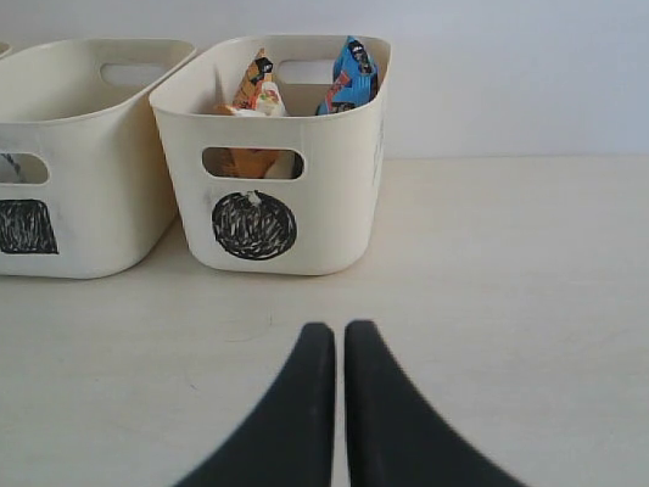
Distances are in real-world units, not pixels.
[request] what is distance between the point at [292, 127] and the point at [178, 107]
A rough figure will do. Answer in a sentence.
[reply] The Euclidean distance from the point at [292, 127] to the point at [178, 107] measures 5 in.
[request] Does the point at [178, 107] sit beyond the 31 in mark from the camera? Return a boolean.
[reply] False
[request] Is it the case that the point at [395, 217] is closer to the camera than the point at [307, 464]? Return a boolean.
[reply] False
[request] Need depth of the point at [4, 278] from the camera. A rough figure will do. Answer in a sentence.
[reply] The distance from the camera to the point at [4, 278] comes out to 21 in.
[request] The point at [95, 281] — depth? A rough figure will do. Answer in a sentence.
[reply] In this image, the depth of the point at [95, 281] is roughly 20 in.
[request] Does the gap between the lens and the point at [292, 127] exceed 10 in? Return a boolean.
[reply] True
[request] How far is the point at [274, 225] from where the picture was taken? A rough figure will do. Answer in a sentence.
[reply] From the viewpoint of this photo, the point at [274, 225] is 18 in away.
